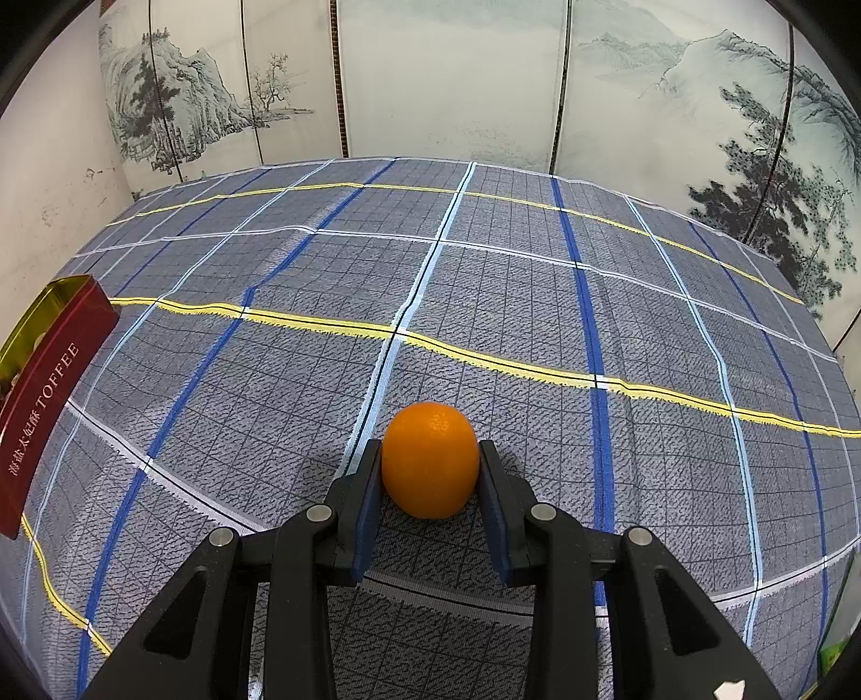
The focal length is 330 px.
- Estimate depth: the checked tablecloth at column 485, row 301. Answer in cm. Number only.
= 18.6
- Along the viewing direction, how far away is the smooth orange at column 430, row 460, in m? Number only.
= 0.097
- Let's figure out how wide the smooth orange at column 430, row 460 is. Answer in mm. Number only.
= 32
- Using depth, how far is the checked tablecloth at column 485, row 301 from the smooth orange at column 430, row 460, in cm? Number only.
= 11.5
